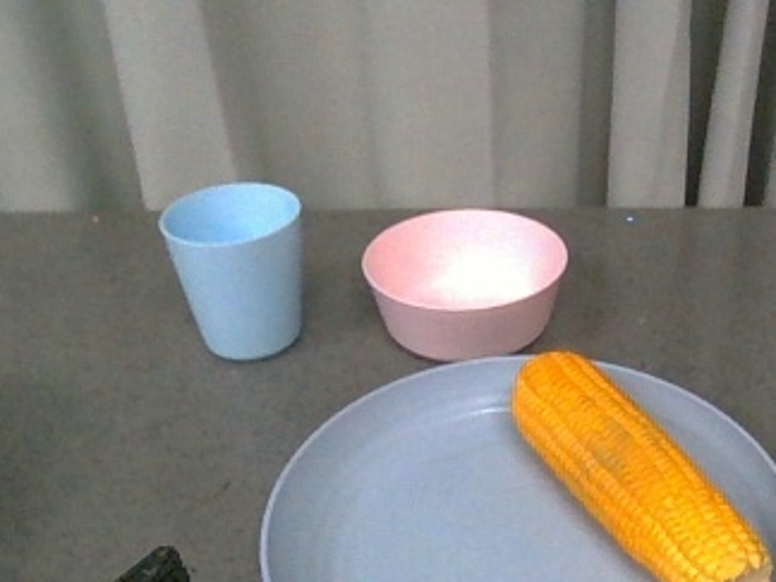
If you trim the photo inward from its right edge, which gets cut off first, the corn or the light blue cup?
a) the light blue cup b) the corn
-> b) the corn
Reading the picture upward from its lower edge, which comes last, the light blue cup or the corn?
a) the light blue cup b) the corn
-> a) the light blue cup
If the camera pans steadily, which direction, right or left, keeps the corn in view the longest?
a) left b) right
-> b) right
